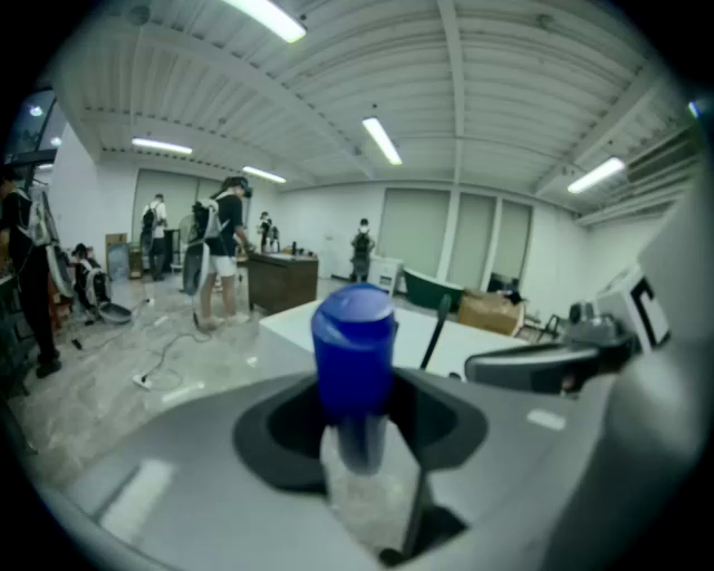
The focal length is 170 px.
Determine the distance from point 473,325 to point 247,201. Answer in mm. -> Somewhere around 6410 millimetres.
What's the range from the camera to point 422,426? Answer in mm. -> Its depth is about 67 millimetres.
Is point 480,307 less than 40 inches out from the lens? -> No
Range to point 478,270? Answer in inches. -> 128 inches.
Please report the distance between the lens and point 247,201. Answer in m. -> Estimated at 4.37 metres.
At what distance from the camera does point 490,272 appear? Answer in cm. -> I'd estimate 304 centimetres.
